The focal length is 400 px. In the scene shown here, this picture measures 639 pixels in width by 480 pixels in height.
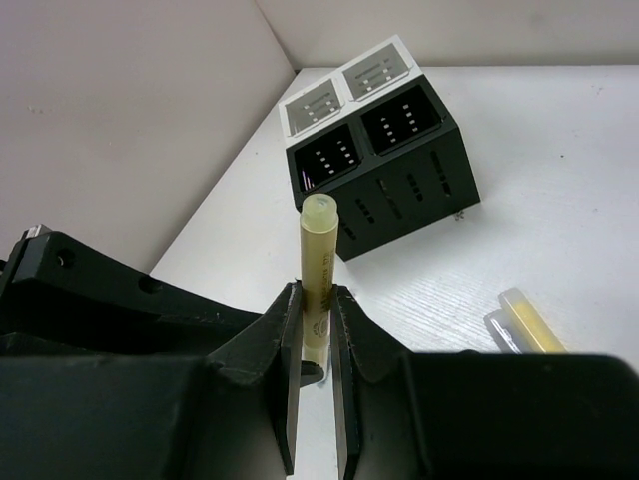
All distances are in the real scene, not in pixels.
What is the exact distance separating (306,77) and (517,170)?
51.9 centimetres

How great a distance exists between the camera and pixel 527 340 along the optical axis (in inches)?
14.36

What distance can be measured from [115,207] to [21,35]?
10.74 inches

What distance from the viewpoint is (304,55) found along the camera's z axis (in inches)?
32.54

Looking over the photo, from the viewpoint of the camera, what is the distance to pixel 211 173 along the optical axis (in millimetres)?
803

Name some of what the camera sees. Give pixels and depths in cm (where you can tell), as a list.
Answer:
- containers [384, 150]
- barrel [320, 245]: 12.2 cm

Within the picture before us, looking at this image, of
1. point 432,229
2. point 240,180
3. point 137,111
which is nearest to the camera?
point 432,229

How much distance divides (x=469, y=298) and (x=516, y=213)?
115 millimetres

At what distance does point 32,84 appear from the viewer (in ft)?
1.796

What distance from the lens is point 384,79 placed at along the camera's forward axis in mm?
532

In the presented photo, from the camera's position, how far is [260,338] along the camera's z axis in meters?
0.091

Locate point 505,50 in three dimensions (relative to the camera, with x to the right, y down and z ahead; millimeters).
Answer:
(273, -270, 560)

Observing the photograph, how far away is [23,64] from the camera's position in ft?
1.755

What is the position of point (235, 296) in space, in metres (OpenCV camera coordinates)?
(-0.122, 0.088, 0.594)

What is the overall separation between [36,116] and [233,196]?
1.047ft

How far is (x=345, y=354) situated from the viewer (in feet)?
0.273

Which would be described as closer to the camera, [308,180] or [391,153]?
[391,153]

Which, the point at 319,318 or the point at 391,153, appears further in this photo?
the point at 391,153
